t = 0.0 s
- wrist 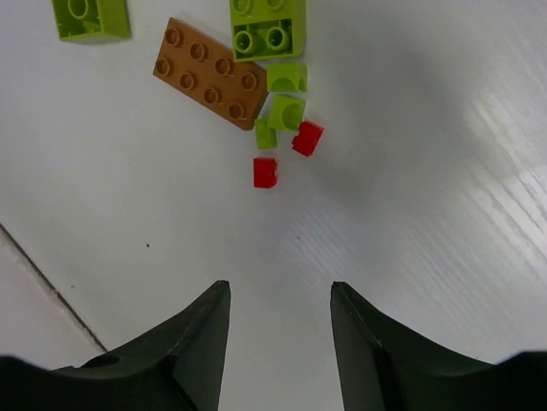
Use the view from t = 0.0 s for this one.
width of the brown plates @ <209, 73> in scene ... 32 millimeters
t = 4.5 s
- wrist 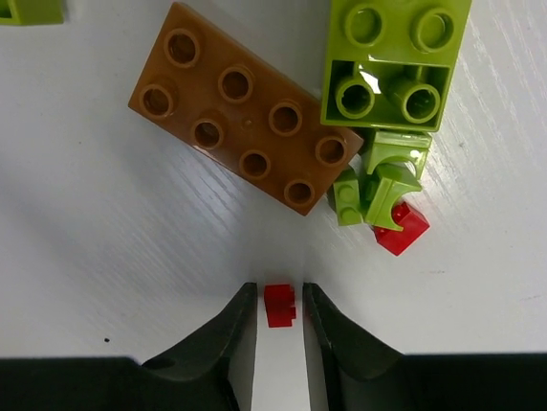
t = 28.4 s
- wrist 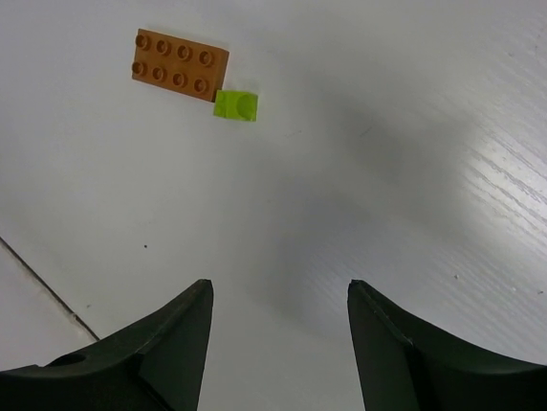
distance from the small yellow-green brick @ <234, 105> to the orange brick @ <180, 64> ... 48 millimeters
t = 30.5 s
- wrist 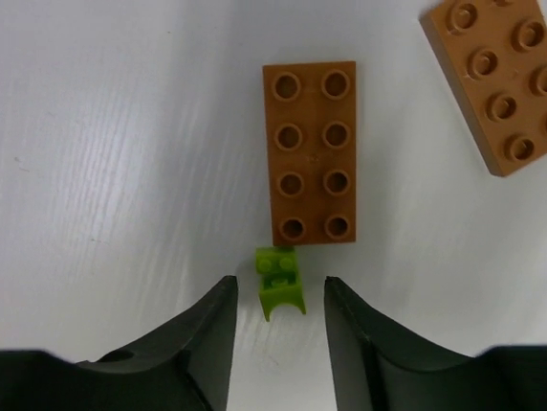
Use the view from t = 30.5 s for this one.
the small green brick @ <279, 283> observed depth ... 146 millimeters
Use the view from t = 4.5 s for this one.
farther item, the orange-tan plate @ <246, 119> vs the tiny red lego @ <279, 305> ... the tiny red lego
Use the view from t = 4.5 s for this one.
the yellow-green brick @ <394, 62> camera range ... 91 millimeters
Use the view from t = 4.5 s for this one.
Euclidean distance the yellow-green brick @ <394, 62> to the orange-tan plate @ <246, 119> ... 42 millimeters
